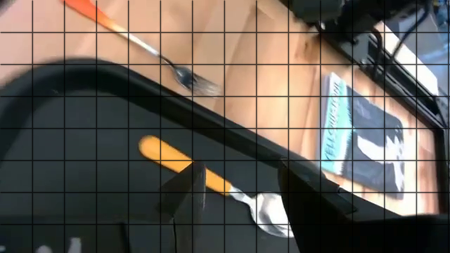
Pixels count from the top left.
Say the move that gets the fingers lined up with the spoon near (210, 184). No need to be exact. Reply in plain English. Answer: Centering the claw on the spoon near (210, 184) means moving it 2 centimetres left and 7 centimetres down.
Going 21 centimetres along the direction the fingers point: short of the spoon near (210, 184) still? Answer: No.
